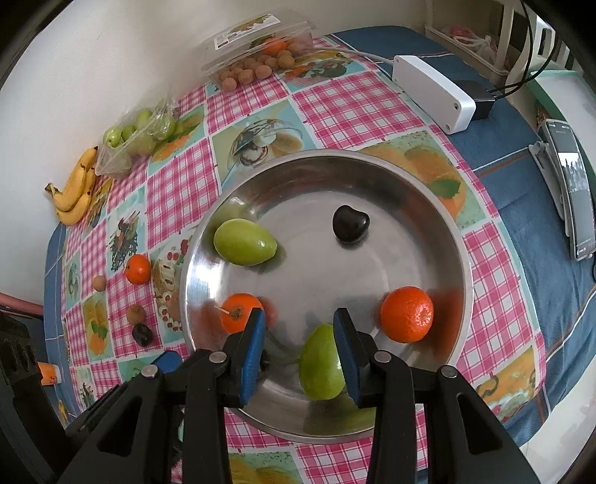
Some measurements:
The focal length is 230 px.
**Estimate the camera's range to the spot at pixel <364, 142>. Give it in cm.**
Roughly 21.2 centimetres.

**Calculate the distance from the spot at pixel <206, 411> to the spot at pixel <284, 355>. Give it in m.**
Roughly 0.138 metres.

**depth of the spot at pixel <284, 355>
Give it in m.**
Roughly 0.184 metres.

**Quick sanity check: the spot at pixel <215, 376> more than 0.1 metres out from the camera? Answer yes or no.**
No.

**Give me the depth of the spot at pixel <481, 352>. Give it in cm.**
Roughly 13.6 centimetres.

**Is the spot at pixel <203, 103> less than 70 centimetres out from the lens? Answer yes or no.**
Yes.

